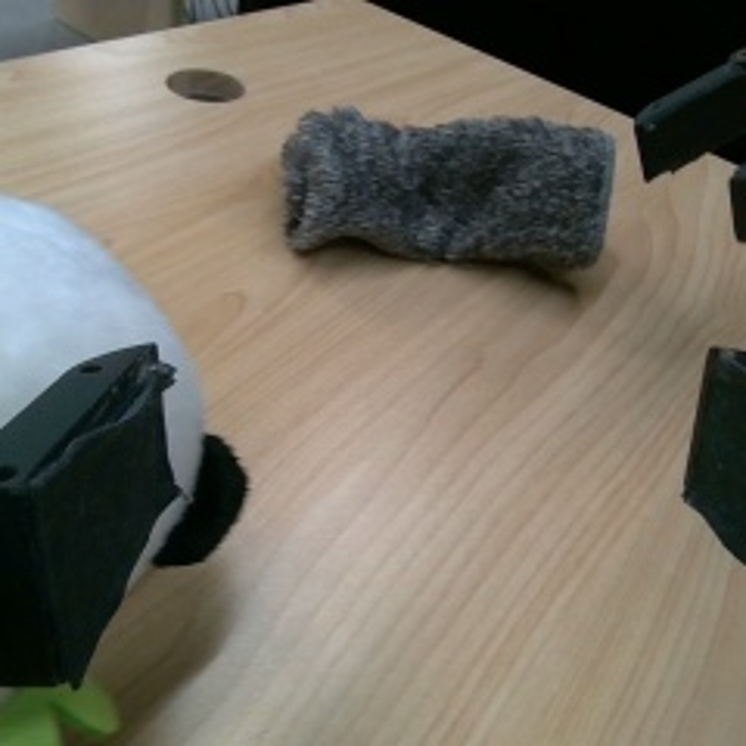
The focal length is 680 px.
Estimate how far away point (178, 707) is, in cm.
16.8
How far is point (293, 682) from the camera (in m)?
0.178
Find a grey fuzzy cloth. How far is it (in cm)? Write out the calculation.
Location: (474, 191)
Edge pixels: (285, 174), (607, 199)
Span in the image = sqrt((607 - 285)^2 + (199 - 174)^2) = 323 px
True span ≈ 14.5 cm
Distance from the camera = focal length * true span / span in the image = 680 * 14.5 / 323 = 30.5 cm
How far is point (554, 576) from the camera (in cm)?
21.5
